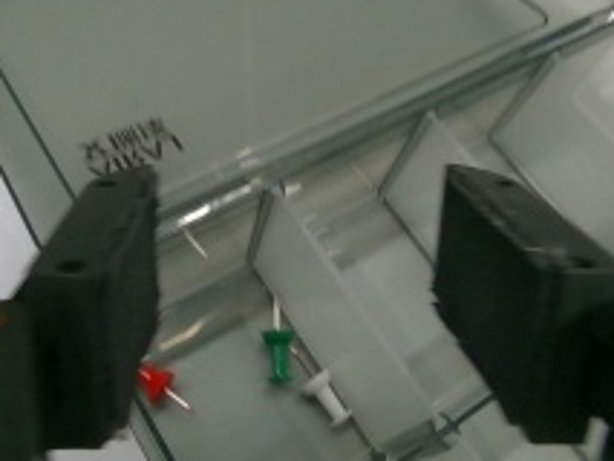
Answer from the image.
What is the distance between the camera and the point at x=552, y=370? 81 mm
Please give distance of the point at x=557, y=73 from the point at x=552, y=370. 127 mm
is the point at x=575, y=283 more distant from the lens than the point at x=309, y=413 no
Estimate the distance that separates the point at x=272, y=249 and the point at x=575, y=283. 91 mm
What's the depth to the point at x=330, y=358? 157 mm
Would you say the point at x=557, y=73 sits under 400 mm away from the camera? yes
